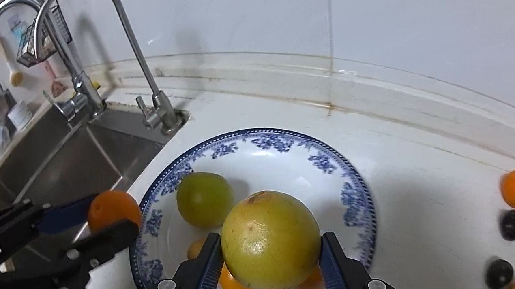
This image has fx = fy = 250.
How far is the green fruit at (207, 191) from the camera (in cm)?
20.6
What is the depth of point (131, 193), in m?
0.263
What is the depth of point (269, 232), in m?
0.100
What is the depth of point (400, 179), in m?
0.223
